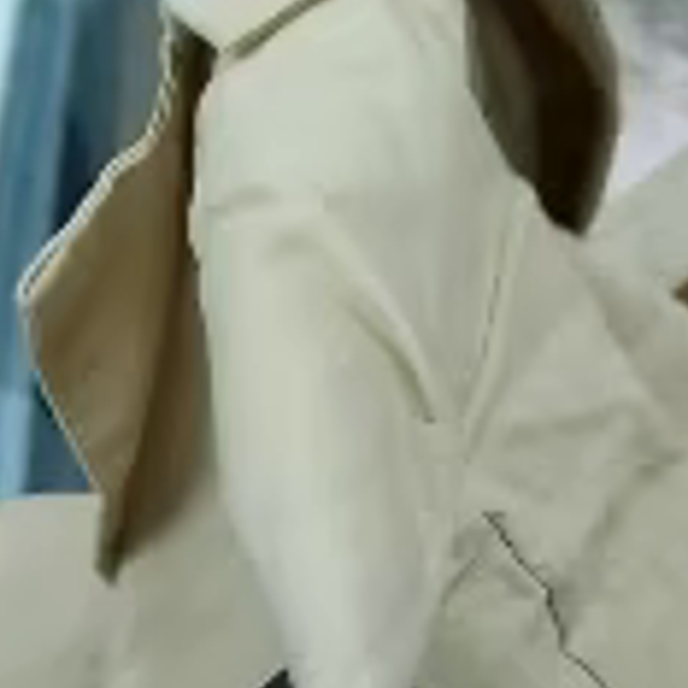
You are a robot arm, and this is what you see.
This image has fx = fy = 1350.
farther of pixel (673, 14) and pixel (49, 567):
Pixel (673, 14)
further back: pixel (20, 408) or pixel (144, 73):
Pixel (144, 73)
camera depth of pixel (49, 479):
0.61 m
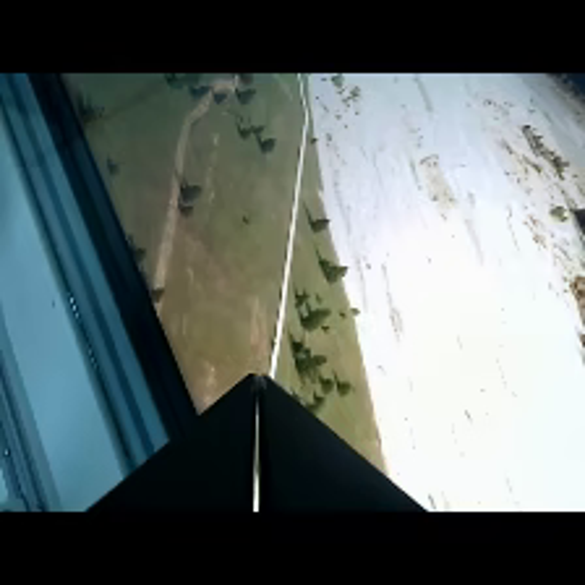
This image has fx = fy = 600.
camera depth of pixel (583, 252):
0.42 m
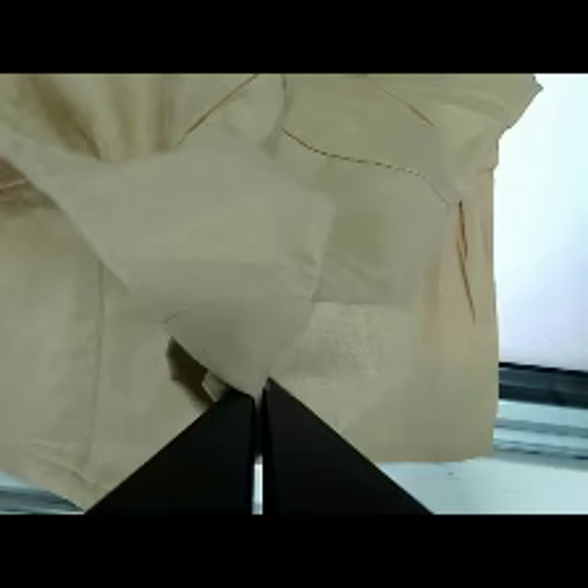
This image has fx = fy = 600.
camera depth of pixel (444, 379):
0.38 m
